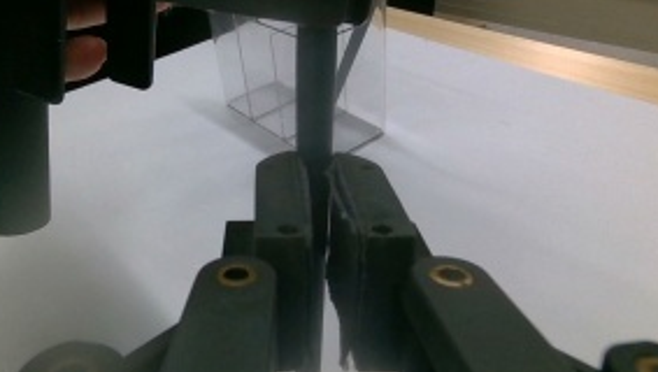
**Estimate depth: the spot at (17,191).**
About 16.8 cm.

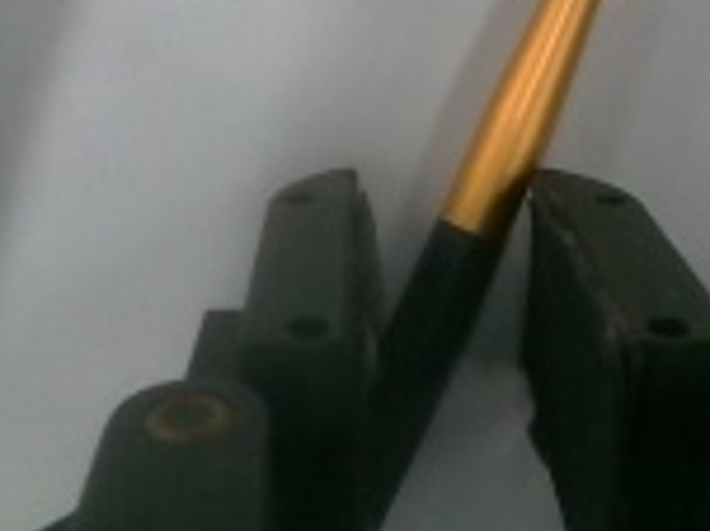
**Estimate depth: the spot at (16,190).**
About 11.0 cm.

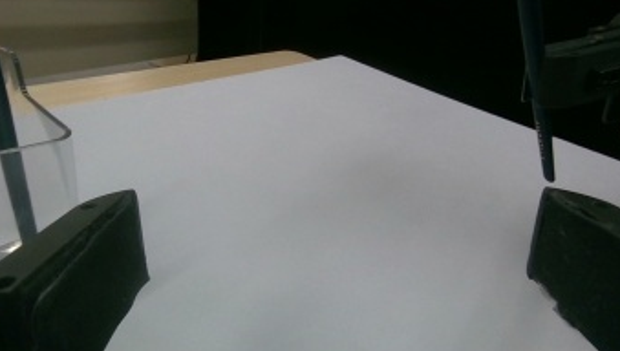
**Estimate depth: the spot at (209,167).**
About 29.8 cm.

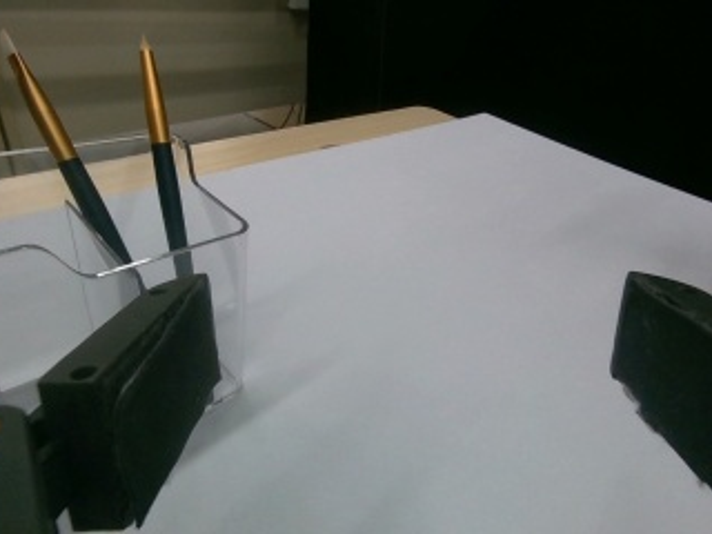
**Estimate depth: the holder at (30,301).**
About 12.9 cm.

